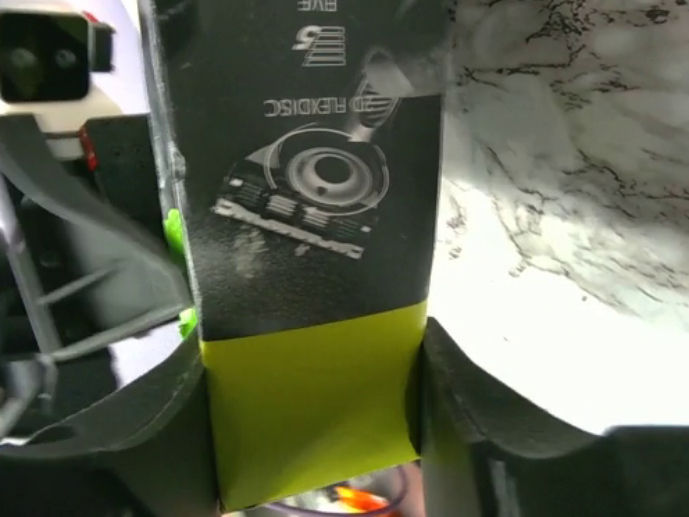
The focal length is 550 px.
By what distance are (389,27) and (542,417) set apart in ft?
0.23

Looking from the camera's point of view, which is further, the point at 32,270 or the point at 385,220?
the point at 32,270

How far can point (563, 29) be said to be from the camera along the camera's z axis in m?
0.13

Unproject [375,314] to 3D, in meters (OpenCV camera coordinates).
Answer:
(0.007, 0.012, 0.114)

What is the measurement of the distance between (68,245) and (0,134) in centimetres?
4.9

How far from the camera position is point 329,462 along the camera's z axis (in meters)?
0.12

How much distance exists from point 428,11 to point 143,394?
83mm

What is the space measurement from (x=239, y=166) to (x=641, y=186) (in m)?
0.10

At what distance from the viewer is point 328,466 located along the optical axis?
123 millimetres

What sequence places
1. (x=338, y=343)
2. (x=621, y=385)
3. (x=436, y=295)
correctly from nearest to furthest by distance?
1. (x=338, y=343)
2. (x=621, y=385)
3. (x=436, y=295)

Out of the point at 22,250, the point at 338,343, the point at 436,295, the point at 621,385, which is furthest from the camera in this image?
the point at 436,295

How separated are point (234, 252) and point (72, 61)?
0.21 m

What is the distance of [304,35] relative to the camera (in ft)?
0.30

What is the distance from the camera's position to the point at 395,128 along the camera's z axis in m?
0.10

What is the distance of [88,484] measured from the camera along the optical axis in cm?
5.5

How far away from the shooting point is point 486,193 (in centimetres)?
20.0

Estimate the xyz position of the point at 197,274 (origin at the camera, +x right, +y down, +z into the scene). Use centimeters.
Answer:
(-2.6, 0.3, 9.8)

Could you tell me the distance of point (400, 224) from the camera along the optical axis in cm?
10.9

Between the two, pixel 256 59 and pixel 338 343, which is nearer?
pixel 256 59

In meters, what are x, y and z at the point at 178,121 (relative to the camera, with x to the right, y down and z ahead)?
(-0.027, -0.022, 0.089)

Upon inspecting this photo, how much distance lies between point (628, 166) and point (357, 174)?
0.08m

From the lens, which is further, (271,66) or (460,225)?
(460,225)

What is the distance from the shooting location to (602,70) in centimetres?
12.9
